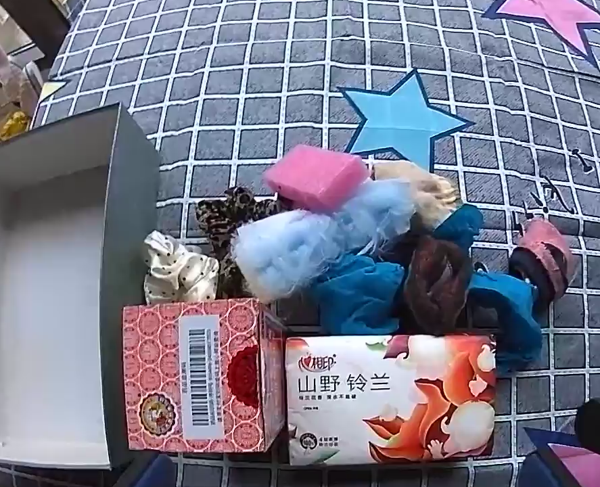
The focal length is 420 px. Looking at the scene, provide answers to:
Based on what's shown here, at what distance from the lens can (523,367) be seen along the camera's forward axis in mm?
320

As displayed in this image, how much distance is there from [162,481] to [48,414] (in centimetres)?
34.2

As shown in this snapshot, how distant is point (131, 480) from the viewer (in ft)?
0.269

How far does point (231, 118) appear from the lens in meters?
0.406

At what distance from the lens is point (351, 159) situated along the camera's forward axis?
289 millimetres

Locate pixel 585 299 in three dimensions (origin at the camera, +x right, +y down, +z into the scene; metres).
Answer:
(0.275, 0.042, 0.332)

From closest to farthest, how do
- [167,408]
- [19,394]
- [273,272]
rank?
[167,408], [273,272], [19,394]

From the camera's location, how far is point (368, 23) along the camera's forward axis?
17.00 inches

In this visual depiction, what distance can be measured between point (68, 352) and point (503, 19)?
612 mm

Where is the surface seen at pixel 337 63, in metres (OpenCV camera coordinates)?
(0.035, -0.194, 0.414)

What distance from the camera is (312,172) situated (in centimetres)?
30.1

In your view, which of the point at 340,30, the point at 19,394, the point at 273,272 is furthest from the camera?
the point at 340,30

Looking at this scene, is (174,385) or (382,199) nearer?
(174,385)

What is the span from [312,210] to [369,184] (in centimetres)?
4.5

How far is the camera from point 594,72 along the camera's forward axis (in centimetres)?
39.3

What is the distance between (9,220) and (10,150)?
105mm

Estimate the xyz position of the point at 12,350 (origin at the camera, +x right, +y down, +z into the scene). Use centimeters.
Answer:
(-31.1, 9.2, 35.7)

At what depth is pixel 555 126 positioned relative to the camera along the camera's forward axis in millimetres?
383

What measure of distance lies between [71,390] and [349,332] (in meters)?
0.274

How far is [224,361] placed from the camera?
197 millimetres

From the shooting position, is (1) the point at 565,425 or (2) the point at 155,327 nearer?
(2) the point at 155,327

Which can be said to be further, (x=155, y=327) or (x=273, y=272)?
(x=273, y=272)

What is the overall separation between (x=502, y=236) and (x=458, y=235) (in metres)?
0.076
